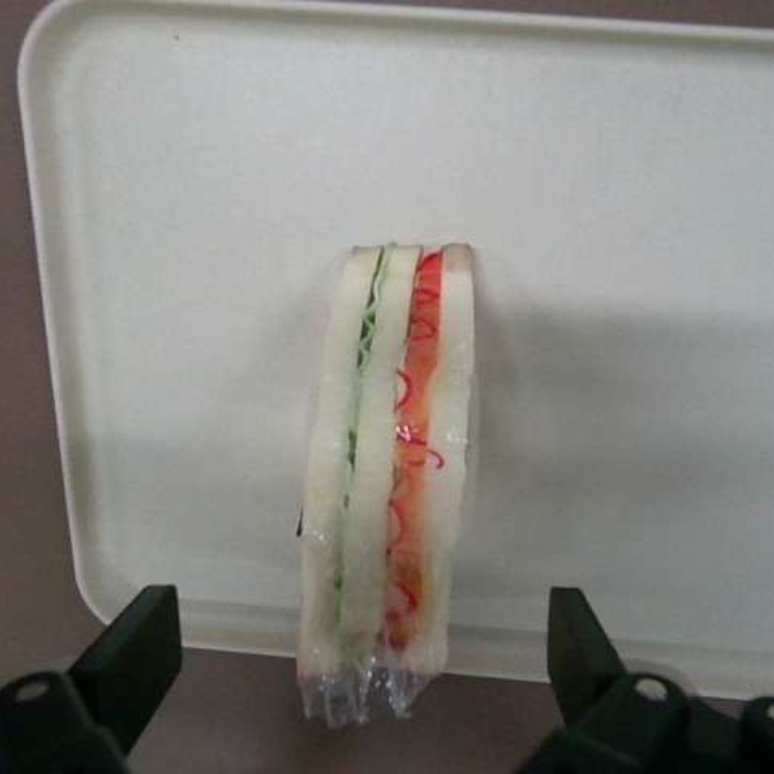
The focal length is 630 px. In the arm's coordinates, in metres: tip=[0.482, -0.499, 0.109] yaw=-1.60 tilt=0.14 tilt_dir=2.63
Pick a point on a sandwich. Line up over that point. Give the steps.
Sandwich: pixel (387, 468)
Going straight down, the gripper lands at: (375, 566)
Error right in the image: about 0.002 m
Error up in the image: about 0.023 m
Image right, in the arm's axes = (cos(yaw), sin(yaw)) = (cos(-1.60), sin(-1.60)) = (-0.029, -1.000)
Image up, in the arm's axes = (-sin(yaw), cos(yaw)) = (1.000, -0.029)
Move = error right * image right + error up * image up = 0.002 * (-0.029, -1.000) + 0.023 * (1.000, -0.029) = (0.023, -0.003) m
Goal = tip + move = (0.482, -0.499) + (0.023, -0.003) = (0.505, -0.502) m
Length of the move = sqrt(0.023^2 + (-0.003)^2) = 0.023 m
Already lined up (within 0.02 m)? 0.023 >= 0.02, so no
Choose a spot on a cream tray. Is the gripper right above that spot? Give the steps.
Cream tray: pixel (669, 226)
Going straight down, the gripper lands at: (375, 566)
Error right in the image: about 0.102 m
Error up in the image: about 0.090 m
Image right, in the arm's axes = (cos(yaw), sin(yaw)) = (cos(-1.60), sin(-1.60)) = (-0.029, -1.000)
Image up, in the arm's axes = (-sin(yaw), cos(yaw)) = (1.000, -0.029)
Move = error right * image right + error up * image up = 0.102 * (-0.029, -1.000) + 0.090 * (1.000, -0.029) = (0.087, -0.105) m
Goal = tip + move = (0.482, -0.499) + (0.087, -0.105) = (0.569, -0.604) m
Length of the move = sqrt(0.087^2 + (-0.105)^2) = 0.136 m
Lined up (within 0.02 m)? 0.136 >= 0.02, so no
